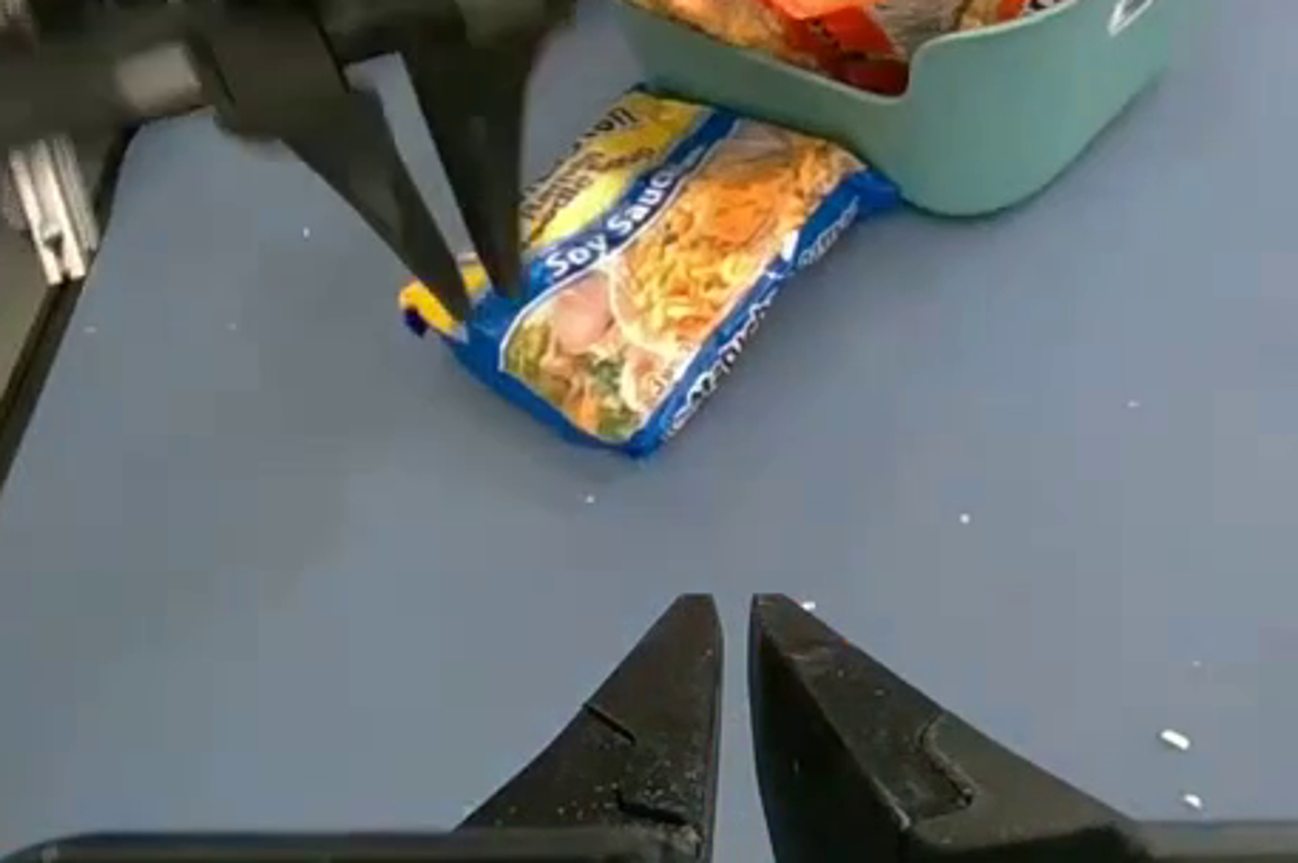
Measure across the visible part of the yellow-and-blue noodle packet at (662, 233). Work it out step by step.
Physical span ~ 12.3 cm
Edge pixels: (507, 395), (767, 125)
Span in pixels = sqrt((767 - 507)**2 + (395 - 125)**2) = 375 px
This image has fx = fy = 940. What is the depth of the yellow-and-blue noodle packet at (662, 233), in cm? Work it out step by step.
Distance from the camera = focal length * physical span / span in pixels = 940 * 12.3 / 375 = 30.8 cm
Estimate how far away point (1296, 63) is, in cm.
30.5
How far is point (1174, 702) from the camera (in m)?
0.212
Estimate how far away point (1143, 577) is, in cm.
22.8
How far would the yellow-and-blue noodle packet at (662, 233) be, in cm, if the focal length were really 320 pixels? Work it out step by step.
Distance from the camera = focal length * physical span / span in pixels = 320 * 12.3 / 375 = 10.5 cm
